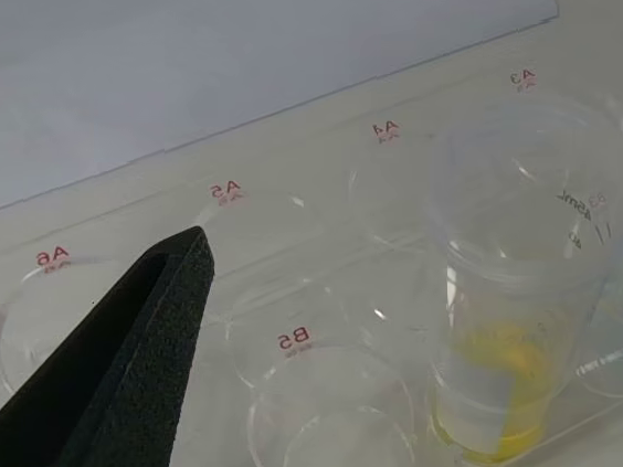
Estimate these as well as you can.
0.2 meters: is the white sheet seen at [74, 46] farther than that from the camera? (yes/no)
yes
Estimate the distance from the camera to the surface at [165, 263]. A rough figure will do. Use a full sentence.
The surface at [165, 263] lies at roughly 0.11 meters from the camera.
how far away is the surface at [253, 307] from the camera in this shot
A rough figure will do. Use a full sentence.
The surface at [253, 307] appears at a camera distance of 0.22 meters.
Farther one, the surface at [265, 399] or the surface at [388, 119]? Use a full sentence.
For the surface at [265, 399] versus the surface at [388, 119], the deeper object is the surface at [388, 119].
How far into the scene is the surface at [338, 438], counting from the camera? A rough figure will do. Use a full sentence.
In this image, the depth of the surface at [338, 438] is roughly 0.20 meters.
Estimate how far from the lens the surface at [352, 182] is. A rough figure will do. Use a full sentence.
Seen from the camera, the surface at [352, 182] lies at a depth of 0.23 meters.
